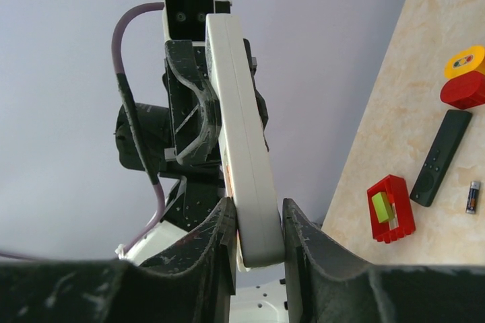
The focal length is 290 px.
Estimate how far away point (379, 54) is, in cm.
73.2
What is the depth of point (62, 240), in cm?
68.7
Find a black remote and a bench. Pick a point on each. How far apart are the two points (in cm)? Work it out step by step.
Black remote: pixel (441, 158), depth ≈ 42.8 cm
Bench: pixel (455, 81), depth ≈ 41.6 cm
Difference in the image plane ≈ 11.2 cm
Depth difference = 42.8 − 41.6 = 1.2 cm
Distance = √(difference in the image plane² + depth difference²) = √(11.2² + 1.2²) = 11.3 cm
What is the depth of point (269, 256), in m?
0.122
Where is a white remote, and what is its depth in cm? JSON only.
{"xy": [247, 155], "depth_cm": 14.0}
